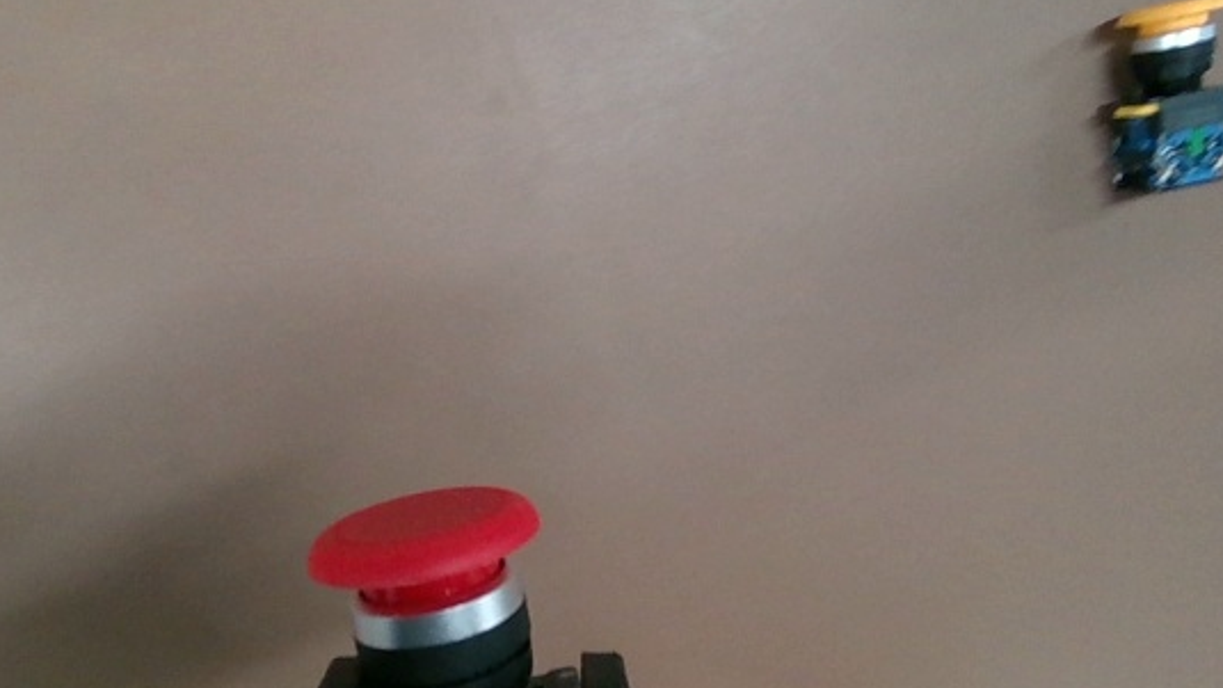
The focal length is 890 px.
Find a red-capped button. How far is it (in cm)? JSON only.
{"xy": [424, 552], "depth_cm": 14.0}
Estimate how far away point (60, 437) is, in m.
0.385
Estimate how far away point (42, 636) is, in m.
0.401
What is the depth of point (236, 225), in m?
0.375
